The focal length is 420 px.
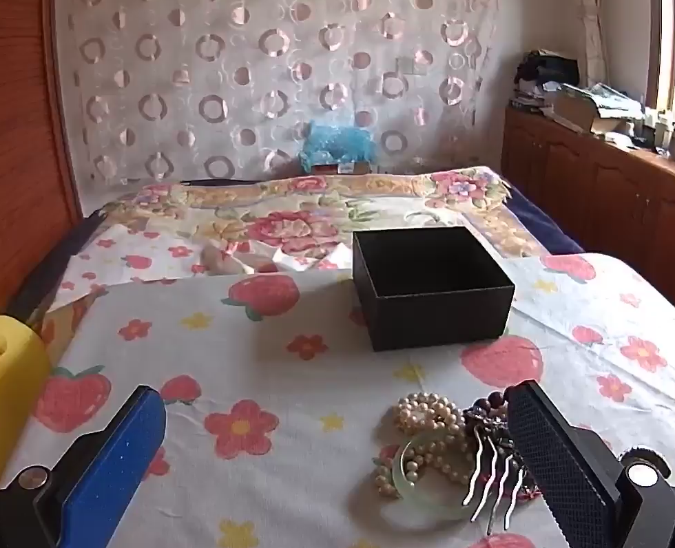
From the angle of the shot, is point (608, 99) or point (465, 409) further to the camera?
point (608, 99)

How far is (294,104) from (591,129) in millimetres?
1449

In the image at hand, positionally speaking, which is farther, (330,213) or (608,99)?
(608,99)

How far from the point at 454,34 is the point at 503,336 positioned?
6.785ft

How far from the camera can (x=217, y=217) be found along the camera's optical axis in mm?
1312

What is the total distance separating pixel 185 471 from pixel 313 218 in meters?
1.101

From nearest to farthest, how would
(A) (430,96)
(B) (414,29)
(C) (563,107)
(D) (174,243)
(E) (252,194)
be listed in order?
(D) (174,243) → (E) (252,194) → (C) (563,107) → (B) (414,29) → (A) (430,96)

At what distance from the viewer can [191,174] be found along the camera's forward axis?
2.130 m

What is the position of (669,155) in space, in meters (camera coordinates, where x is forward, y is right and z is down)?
(1.359, 1.435, -0.506)

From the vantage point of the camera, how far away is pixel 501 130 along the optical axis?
7.329 ft

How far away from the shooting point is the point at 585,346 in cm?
35.8

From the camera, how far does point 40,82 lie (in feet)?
3.018

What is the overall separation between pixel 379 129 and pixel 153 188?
1252 millimetres

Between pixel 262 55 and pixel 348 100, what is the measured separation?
0.506 metres

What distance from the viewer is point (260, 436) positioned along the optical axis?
0.939 feet

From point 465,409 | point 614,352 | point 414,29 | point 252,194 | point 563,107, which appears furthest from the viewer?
point 414,29

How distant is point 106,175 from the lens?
2037 millimetres

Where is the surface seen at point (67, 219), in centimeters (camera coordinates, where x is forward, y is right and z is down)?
(115.2, -86.6, -17.2)

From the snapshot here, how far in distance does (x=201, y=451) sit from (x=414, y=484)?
0.148 m

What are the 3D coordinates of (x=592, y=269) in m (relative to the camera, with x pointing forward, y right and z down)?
(0.481, 0.331, -0.005)

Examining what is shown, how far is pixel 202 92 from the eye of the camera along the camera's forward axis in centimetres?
192.5

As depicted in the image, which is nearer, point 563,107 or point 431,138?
point 563,107

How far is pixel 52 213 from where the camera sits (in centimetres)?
106.2
